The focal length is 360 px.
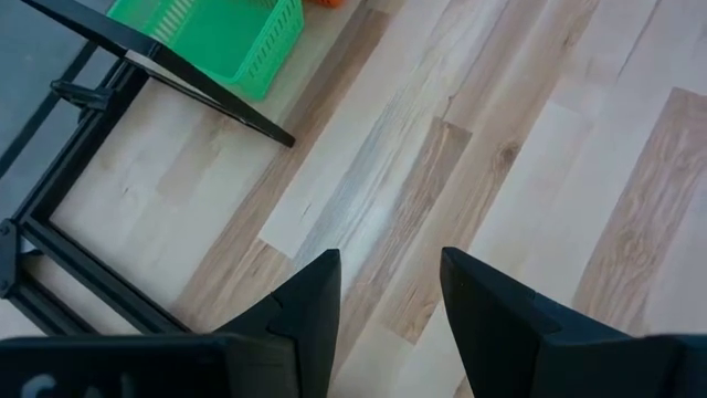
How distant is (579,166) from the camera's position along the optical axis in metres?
0.310

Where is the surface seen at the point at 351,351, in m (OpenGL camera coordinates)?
(-0.005, -0.127, -0.307)

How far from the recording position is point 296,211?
13.64 inches

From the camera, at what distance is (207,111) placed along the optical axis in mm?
392

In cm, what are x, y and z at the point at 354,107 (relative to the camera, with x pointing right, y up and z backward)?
(-0.3, 9.7, -36.3)

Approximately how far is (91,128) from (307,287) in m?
0.439

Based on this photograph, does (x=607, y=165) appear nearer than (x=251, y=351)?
No

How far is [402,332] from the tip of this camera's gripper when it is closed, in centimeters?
21.6

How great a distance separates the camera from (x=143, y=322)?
0.327 metres

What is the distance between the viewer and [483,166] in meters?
0.325

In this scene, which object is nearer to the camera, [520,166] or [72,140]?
[520,166]

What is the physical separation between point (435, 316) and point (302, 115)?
0.769ft

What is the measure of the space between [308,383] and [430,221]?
0.872 feet

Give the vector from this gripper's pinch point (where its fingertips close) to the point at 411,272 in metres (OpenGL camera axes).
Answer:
(0.038, -0.042, -0.205)

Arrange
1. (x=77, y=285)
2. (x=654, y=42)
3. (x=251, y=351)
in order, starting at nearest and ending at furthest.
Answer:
(x=251, y=351) → (x=654, y=42) → (x=77, y=285)

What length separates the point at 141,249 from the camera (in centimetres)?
36.7

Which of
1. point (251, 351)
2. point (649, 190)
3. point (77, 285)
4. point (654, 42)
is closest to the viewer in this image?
point (251, 351)

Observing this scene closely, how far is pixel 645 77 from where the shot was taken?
31.8 cm

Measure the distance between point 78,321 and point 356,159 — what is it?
1.043ft

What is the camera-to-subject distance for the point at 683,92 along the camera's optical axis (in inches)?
12.19

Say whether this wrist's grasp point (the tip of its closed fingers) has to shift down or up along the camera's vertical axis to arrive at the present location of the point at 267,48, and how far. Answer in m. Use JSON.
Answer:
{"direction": "up", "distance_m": 0.144}

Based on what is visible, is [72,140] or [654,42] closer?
[654,42]

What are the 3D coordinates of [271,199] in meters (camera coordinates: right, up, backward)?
(-0.085, 0.004, -0.354)

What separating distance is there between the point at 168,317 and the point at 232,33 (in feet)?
0.937

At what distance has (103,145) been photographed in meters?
0.406

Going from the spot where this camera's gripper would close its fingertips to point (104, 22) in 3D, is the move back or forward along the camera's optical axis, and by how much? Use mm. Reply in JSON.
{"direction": "forward", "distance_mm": 87}

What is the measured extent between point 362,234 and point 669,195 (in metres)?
0.259
